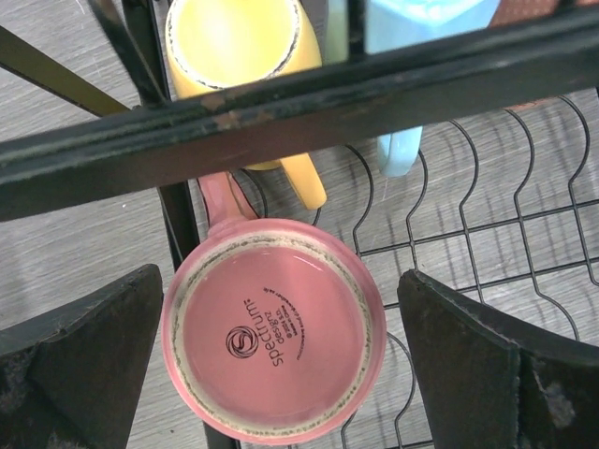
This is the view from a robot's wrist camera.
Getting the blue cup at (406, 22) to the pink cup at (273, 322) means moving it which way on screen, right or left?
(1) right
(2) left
(2)

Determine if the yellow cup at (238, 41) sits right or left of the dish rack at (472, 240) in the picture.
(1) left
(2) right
(1)

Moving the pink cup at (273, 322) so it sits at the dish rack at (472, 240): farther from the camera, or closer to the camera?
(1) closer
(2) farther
(2)

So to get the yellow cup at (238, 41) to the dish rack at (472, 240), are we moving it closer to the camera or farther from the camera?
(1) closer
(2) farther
(2)

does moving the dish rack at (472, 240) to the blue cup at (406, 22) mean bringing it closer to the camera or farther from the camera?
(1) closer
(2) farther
(1)

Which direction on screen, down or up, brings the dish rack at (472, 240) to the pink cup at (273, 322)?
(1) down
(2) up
(1)

